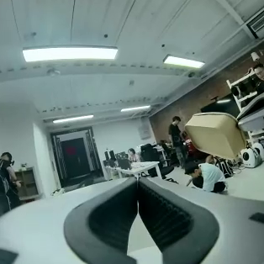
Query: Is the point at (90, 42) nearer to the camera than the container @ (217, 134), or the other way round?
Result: the container @ (217, 134)
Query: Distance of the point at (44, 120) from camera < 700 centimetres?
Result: yes
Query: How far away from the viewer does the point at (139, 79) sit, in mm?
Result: 3280 millimetres
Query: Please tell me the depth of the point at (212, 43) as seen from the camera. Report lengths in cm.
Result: 226.4 centimetres
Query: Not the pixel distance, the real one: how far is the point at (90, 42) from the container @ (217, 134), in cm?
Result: 217.2 centimetres
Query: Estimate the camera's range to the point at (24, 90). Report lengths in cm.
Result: 225.3 centimetres
